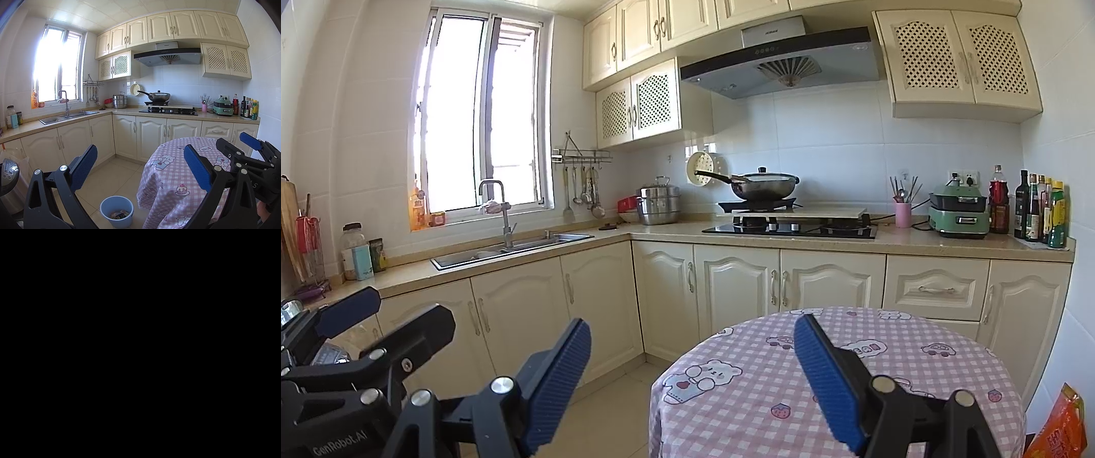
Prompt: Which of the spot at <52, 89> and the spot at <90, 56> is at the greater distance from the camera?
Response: spot at <90, 56>

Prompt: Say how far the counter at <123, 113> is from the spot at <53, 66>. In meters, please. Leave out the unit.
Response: 1.40

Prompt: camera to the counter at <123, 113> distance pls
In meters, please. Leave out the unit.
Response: 1.48

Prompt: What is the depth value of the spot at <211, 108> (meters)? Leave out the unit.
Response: 1.43

